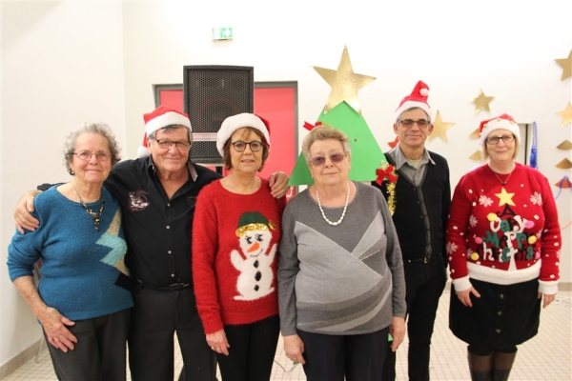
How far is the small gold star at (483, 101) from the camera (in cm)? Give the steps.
Edge pixels: (487, 96), (476, 113)
Real size ~ 19.6 cm
Size in the image = sqrt((487 - 476)**2 + (113 - 96)**2) = 20 px
Focal length ~ 370 px
Distance from the camera = focal length * real size / size in the image = 370 * 19.6 / 20 = 362.6 cm
